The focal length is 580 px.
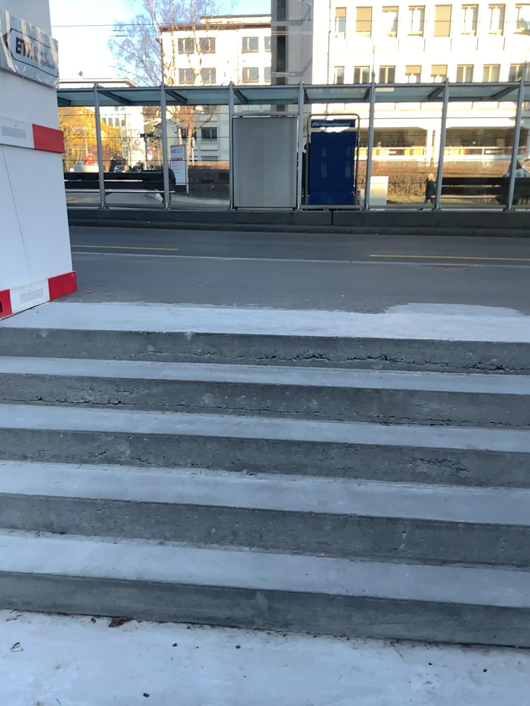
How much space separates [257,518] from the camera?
2.35 meters

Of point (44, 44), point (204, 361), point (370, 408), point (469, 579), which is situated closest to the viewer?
point (469, 579)

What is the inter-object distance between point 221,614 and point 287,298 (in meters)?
2.09

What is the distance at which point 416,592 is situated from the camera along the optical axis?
2082 millimetres

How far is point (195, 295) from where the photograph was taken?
3.79m

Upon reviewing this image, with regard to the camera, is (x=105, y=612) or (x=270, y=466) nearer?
(x=105, y=612)

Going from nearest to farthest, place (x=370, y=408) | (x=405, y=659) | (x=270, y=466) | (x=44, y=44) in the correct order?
(x=405, y=659), (x=270, y=466), (x=370, y=408), (x=44, y=44)

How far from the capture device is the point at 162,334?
10.2 feet

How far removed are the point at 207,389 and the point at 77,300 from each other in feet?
4.27

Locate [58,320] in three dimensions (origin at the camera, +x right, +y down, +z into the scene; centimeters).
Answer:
(-114, -14, 324)

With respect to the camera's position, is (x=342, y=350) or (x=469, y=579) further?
(x=342, y=350)

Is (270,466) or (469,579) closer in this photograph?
(469,579)

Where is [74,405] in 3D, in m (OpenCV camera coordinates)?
(-0.92, 0.29, 2.83)

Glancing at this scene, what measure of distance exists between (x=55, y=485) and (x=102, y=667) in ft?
2.60

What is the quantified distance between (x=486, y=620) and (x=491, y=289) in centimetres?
280

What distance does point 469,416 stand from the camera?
2643mm

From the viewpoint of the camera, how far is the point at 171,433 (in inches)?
104

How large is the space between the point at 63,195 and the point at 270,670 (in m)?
3.44

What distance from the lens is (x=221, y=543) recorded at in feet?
7.57

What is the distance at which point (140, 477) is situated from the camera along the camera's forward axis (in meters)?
2.45

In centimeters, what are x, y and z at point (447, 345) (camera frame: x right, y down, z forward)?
(92, 0, 292)

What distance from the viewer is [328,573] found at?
7.04ft

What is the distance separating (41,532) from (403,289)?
2818 millimetres
